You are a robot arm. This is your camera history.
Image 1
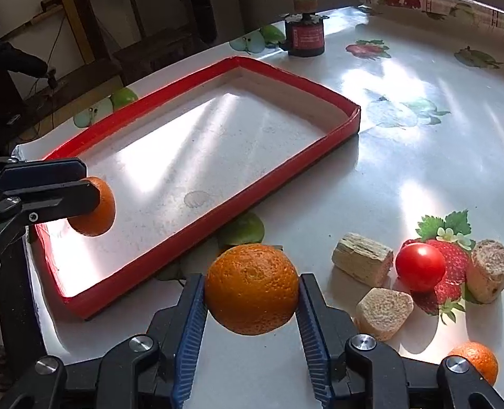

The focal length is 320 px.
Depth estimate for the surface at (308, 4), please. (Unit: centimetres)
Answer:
Approximately 38.2 centimeters.
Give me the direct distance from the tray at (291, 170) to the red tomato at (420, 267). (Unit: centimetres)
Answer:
roughly 12.6 centimeters
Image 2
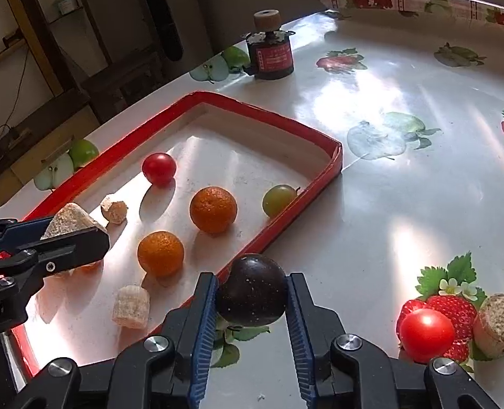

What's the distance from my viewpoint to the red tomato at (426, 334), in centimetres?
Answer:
Approximately 15.2 centimeters.
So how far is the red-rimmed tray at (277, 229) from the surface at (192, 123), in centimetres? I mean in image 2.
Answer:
19.9 centimeters or so.
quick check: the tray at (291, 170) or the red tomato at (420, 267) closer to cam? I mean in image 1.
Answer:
the red tomato
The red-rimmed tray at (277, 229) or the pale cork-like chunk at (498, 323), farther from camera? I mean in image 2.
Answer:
My answer is the red-rimmed tray.
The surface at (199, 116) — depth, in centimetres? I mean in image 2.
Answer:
I'd say 37.8 centimeters.
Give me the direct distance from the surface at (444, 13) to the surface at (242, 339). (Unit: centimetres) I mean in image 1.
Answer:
About 58.1 centimeters.
